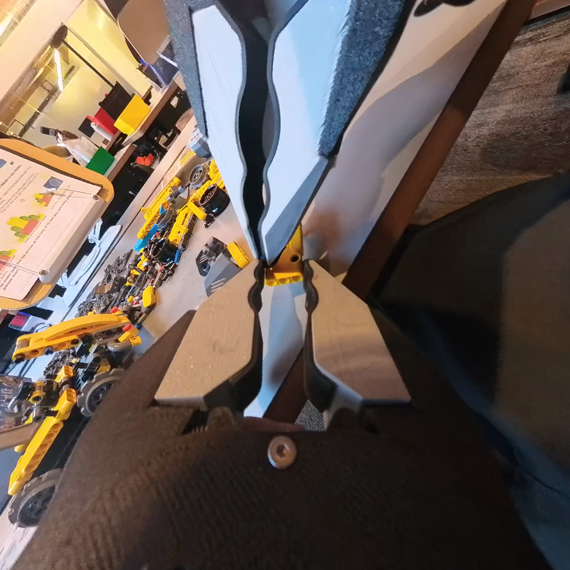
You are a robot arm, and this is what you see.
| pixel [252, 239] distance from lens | 12.9 centimetres |
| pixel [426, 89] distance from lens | 16.2 centimetres |
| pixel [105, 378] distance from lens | 19.0 centimetres |
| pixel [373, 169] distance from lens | 15.9 centimetres |
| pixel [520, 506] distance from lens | 15.0 centimetres |
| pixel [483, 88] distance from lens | 16.6 centimetres |
